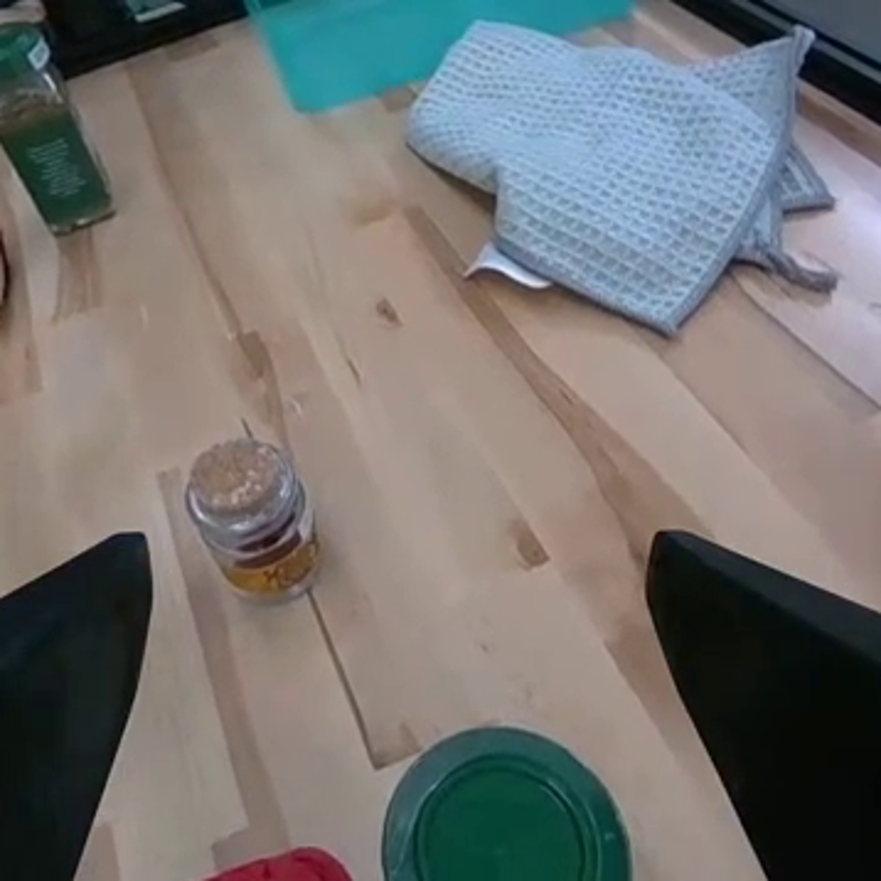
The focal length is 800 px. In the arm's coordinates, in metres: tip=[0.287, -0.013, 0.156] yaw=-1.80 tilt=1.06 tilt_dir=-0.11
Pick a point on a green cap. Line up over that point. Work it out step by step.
Green cap: at (508, 808)
Spot straight below the gripper: (465, 735)
Error right in the picture ≈ 0.008 m
Error up in the picture ≈ -0.015 m
Picture right, in the arm's axes = (cos(yaw), sin(yaw)) = (cos(-1.80), sin(-1.80)) = (-0.227, -0.974)
Picture up, in the arm's axes = (-sin(yaw), cos(yaw)) = (0.974, -0.227)
Move = error right × picture right + error up × picture up = 0.008 × (-0.227, -0.974) + (-0.015) × (0.974, -0.227) = (-0.016, -0.004) m
Target = tip + move = (0.287, -0.013) + (-0.016, -0.004) = (0.271, -0.017) m
Distance to move = √((-0.016)² + (-0.004)²) = 0.016 m
Lined up before the move (within 0.02 m)? 0.016 < 0.02, so yes
